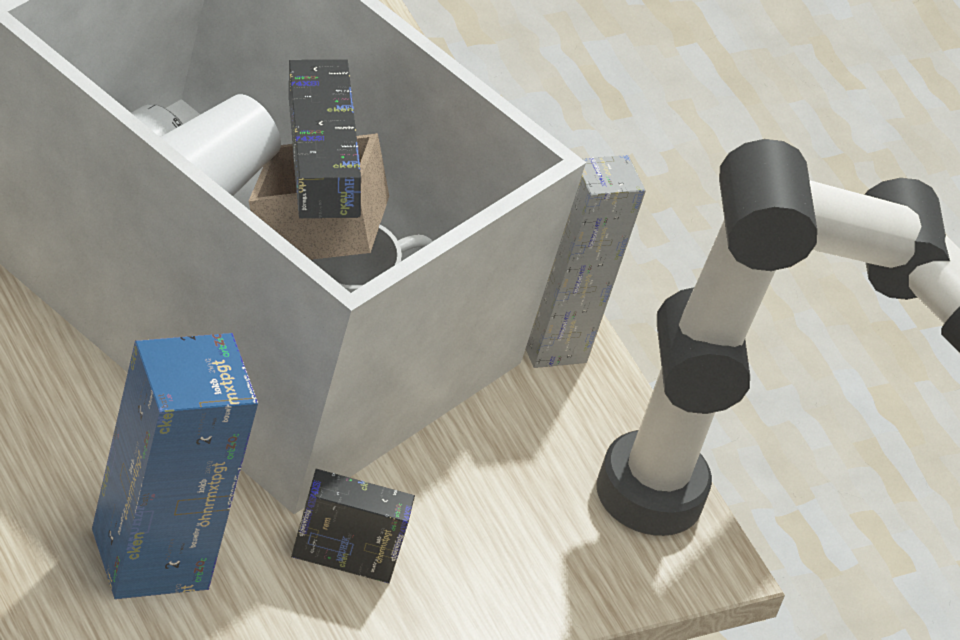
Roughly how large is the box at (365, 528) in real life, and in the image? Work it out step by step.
Real size: about 7.5 cm
Edge pixels: (303, 512), (403, 539)
Size in the image = sqrt((403 - 303)^2 + (539 - 512)^2) = 104 px
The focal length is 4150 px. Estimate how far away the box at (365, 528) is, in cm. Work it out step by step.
Distance = focal length * real size / size in the image = 4150 * 7.5 / 104 = 299.3 cm
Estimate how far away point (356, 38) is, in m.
3.187
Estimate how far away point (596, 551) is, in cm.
312.2
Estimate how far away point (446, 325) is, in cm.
308.0
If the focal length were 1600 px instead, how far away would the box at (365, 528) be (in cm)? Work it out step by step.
Distance = focal length * real size / size in the image = 1600 * 7.5 / 104 = 115.4 cm
